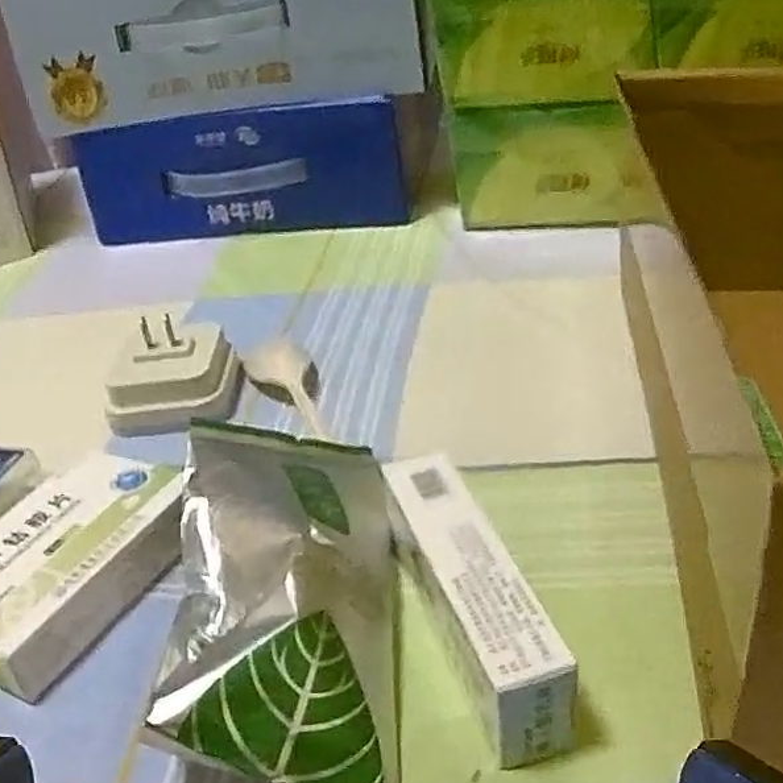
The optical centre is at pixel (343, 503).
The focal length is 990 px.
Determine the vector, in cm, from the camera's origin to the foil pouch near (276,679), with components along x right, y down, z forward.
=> [-2.5, 5.1, 29.6]
